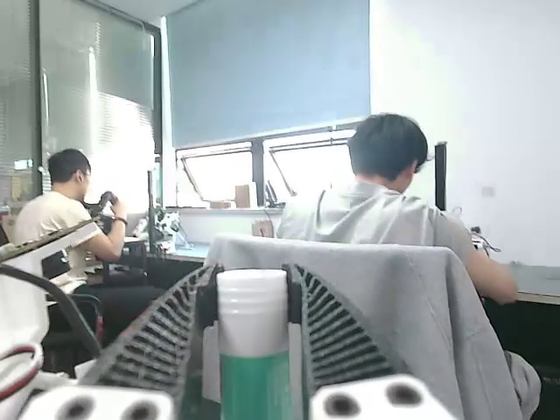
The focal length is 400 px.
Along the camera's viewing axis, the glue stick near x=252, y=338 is 0.12 metres out.
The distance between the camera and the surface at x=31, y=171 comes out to 2.70 metres.
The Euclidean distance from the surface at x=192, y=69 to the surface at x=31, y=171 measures 1.37 metres.
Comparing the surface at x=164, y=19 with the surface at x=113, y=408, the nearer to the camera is the surface at x=113, y=408.
